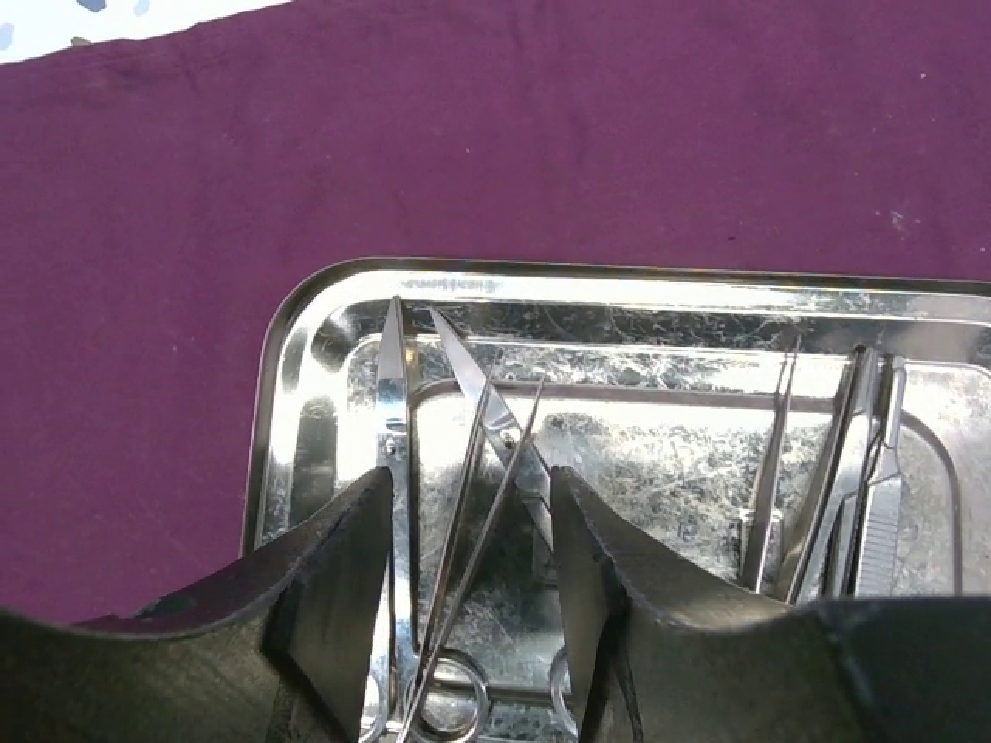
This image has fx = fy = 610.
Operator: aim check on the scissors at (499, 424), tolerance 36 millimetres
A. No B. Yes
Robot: B
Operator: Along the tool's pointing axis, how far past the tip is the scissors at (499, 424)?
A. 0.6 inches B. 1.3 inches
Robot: B
